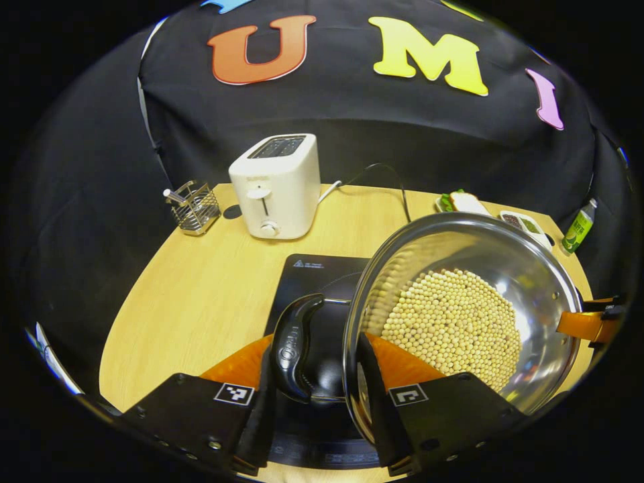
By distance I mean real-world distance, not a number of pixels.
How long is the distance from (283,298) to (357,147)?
1.505 feet

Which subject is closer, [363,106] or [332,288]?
[332,288]

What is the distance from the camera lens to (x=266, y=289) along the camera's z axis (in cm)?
29.7

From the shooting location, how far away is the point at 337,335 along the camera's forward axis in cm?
20.3

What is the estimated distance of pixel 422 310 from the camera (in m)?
0.19

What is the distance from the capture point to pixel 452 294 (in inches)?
7.77

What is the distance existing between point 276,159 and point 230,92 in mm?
366

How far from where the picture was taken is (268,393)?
0.07m

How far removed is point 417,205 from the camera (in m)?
0.45

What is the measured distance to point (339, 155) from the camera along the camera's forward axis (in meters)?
0.52

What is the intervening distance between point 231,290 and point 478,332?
1.082 ft

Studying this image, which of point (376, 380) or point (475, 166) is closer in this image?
point (376, 380)

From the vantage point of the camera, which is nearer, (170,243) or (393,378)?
(393,378)

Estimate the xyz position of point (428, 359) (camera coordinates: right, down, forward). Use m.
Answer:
(0.097, 0.122, 0.149)

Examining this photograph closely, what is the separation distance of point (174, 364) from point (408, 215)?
0.52 m

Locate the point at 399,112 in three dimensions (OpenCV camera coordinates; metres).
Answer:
(0.189, -0.365, 0.415)

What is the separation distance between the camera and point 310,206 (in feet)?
1.23
